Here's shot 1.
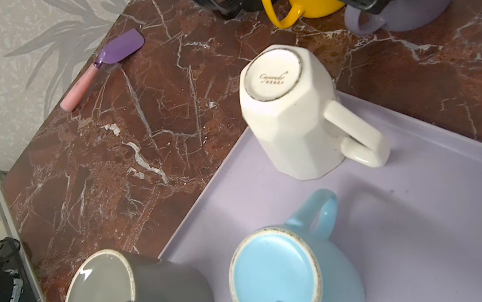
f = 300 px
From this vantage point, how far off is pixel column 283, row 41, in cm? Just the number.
40.1
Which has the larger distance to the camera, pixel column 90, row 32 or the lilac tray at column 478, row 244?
pixel column 90, row 32
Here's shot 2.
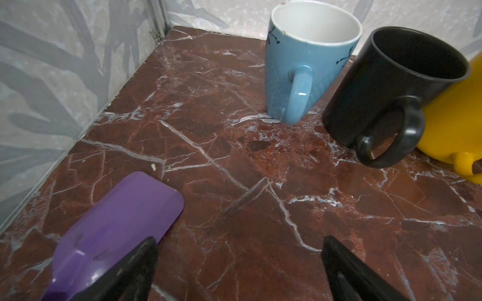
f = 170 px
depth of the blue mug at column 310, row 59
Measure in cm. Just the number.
14.0
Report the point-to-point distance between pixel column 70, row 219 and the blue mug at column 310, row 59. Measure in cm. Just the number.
25.0
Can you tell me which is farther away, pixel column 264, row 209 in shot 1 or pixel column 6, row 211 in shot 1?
pixel column 6, row 211 in shot 1
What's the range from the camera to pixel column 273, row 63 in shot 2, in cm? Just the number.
16.1
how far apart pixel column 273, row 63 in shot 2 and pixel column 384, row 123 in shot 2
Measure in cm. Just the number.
12.5
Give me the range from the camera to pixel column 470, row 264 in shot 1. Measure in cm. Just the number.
24.3
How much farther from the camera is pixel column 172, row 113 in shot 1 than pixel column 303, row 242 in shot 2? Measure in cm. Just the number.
28.0
